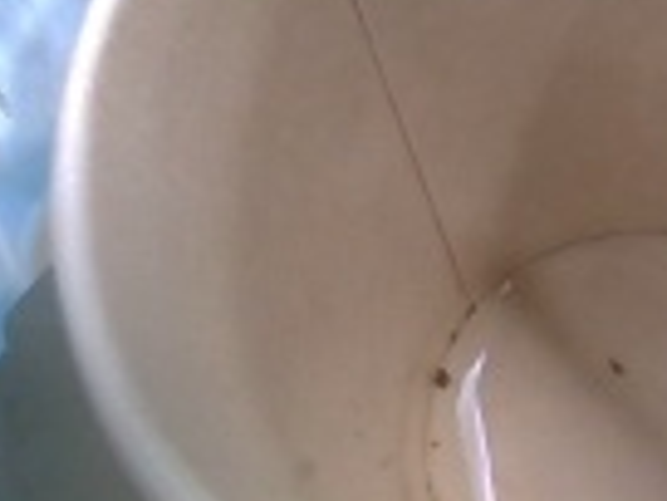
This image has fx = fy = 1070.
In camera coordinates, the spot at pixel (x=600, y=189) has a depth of seventeen centimetres.
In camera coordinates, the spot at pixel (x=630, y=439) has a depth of seventeen centimetres.
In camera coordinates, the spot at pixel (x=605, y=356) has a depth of seventeen centimetres.
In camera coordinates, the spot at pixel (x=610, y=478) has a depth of sixteen centimetres.
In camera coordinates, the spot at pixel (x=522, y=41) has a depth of thirteen centimetres.
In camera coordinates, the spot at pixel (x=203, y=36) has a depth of nine centimetres.
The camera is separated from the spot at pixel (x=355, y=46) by twelve centimetres.
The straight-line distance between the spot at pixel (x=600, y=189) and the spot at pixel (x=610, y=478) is four centimetres.
